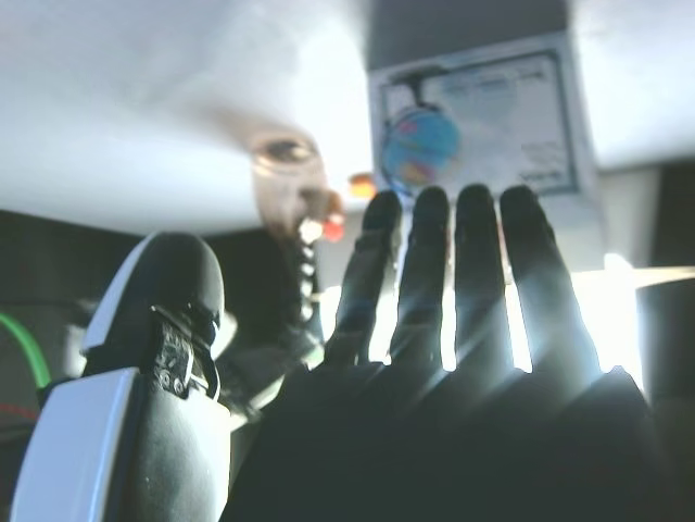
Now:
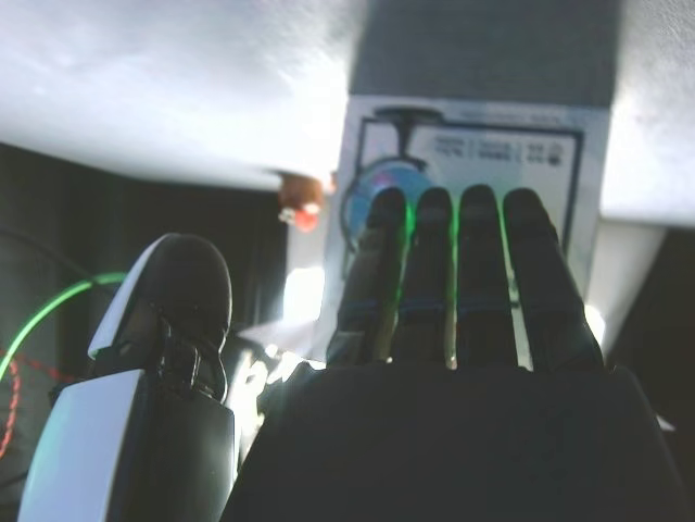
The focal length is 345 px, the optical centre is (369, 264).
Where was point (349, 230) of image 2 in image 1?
[390, 174]
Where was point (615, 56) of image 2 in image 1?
out of view
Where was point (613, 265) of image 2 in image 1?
[622, 215]
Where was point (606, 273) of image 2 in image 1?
[618, 224]
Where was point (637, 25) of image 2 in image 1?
out of view
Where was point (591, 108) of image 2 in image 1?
[555, 32]
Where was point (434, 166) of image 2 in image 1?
[447, 107]
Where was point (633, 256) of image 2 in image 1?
[638, 201]
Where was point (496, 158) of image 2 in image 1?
[496, 84]
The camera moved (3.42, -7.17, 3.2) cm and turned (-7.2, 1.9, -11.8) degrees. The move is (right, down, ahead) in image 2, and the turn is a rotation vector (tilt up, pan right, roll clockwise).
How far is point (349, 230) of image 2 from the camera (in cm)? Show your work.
Match in image 1: (390, 174)
Lens distortion: small
With the camera's turn undone = (390, 174) rotated by (7.2, -1.9, 11.8) degrees = (402, 132)
Shift in y = 132 - 230 = -98 px
Pixels from centre = 132 - 264 = -132 px
Depth = (focal length × move down - pixels from centre × move ahead) / shift = (345 × (-7.17) - (-132) × 3.2) / (-98) = (-2473.65 - (-422.4)) / (-98) = -2051.25 / (-98) = 20.9 cm
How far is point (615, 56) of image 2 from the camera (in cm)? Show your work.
Match in image 1: out of view, so can't triangulate
Depth by eye ≈ 13.1 cm
